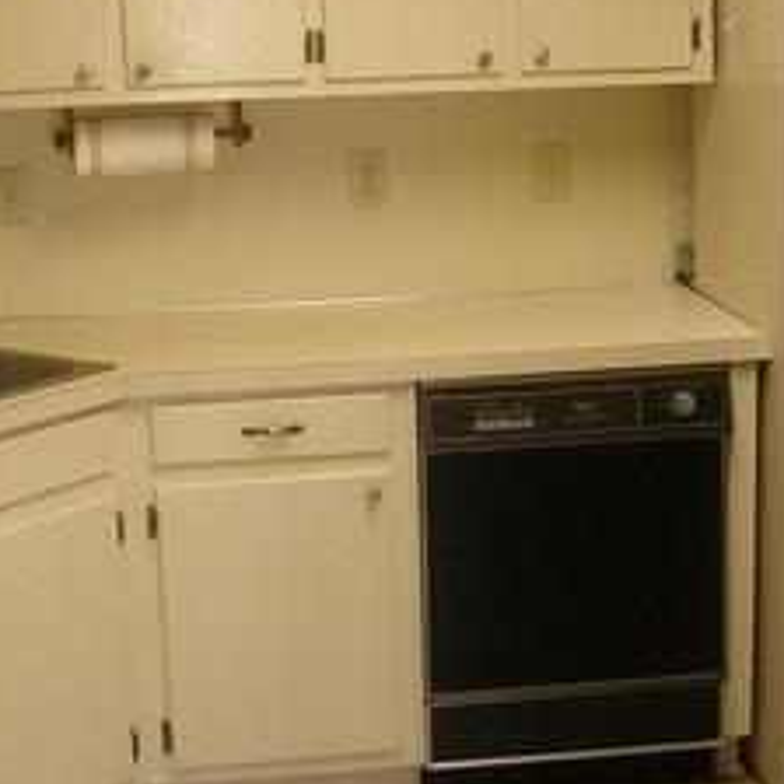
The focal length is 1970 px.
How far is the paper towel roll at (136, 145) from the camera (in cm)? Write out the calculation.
Endpoints: (72, 149), (218, 142)
Real size ≈ 29.5 cm
Size in pixels = √((218 - 72)² + (149 - 142)²) = 146 px
Distance = focal length · real size / size in pixels = 1970 · 29.5 / 146 = 398.0 cm
